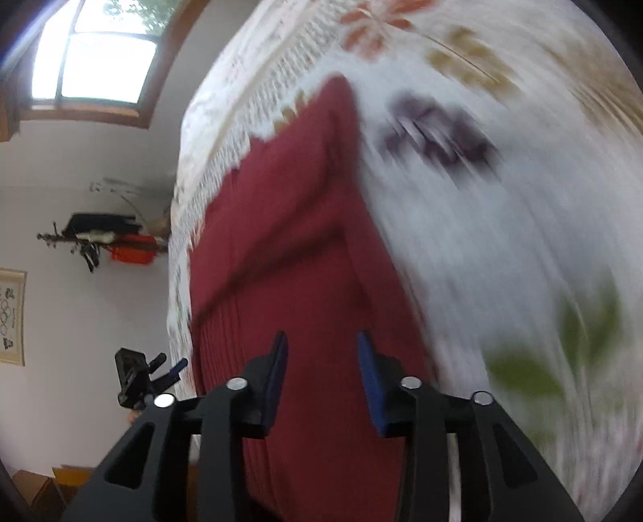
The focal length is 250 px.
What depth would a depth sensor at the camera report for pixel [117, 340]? Pixel [117, 340] lies at roughly 1584 mm from the camera.
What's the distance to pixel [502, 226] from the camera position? Looking through the camera, pixel [502, 226] is about 90 mm away.
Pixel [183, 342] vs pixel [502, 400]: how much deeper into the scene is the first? Relative to the camera, pixel [183, 342] is deeper than pixel [502, 400] by 473 mm.
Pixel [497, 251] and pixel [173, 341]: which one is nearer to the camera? Of the two, pixel [497, 251] and pixel [173, 341], the one nearest the camera is pixel [497, 251].
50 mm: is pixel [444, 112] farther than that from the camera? yes
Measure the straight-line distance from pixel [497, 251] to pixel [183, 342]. The distance of pixel [497, 251] from pixel [183, 342] is about 669 mm.
